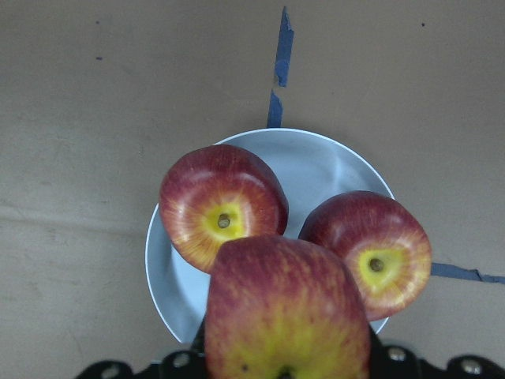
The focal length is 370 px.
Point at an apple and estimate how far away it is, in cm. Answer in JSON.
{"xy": [286, 317], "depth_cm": 10.8}
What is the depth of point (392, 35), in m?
0.256
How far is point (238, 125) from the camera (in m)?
0.263
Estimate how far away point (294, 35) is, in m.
0.256
